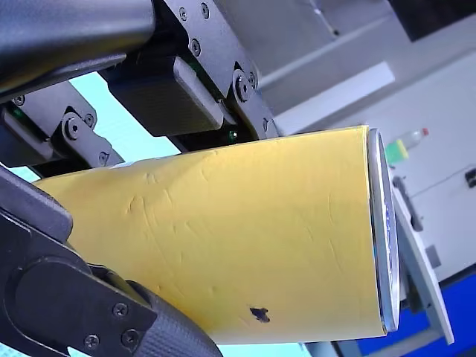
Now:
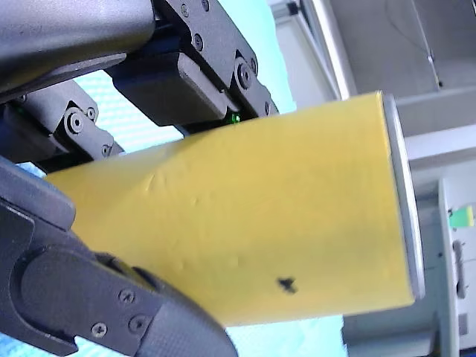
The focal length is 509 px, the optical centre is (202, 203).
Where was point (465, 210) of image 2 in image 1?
[396, 144]
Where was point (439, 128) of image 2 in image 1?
[348, 75]
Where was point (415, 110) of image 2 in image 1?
[317, 65]
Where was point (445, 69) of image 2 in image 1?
[336, 16]
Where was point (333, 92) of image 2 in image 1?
hidden
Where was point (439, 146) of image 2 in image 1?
[353, 93]
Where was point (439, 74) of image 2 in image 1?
[331, 23]
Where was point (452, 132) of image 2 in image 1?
[362, 75]
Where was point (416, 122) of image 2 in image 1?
[322, 76]
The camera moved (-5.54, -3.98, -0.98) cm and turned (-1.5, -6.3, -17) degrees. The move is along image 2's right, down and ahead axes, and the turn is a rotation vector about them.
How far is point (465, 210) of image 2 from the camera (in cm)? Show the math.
Match in image 1: (396, 144)
Lens distortion: too large to triangulate
Depth by eye ~ 165.5 cm
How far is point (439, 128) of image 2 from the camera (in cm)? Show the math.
Match in image 1: (348, 75)
Lens distortion: too large to triangulate
Depth by eye ~ 214.0 cm
